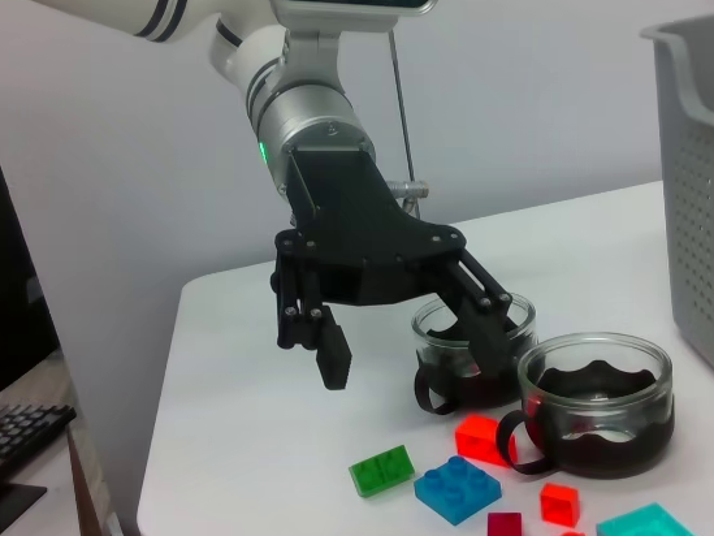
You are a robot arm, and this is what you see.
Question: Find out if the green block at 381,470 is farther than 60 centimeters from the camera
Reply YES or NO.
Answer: NO.

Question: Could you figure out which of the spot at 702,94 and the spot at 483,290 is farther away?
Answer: The spot at 702,94.

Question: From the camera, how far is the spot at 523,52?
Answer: Around 81.2 centimeters.

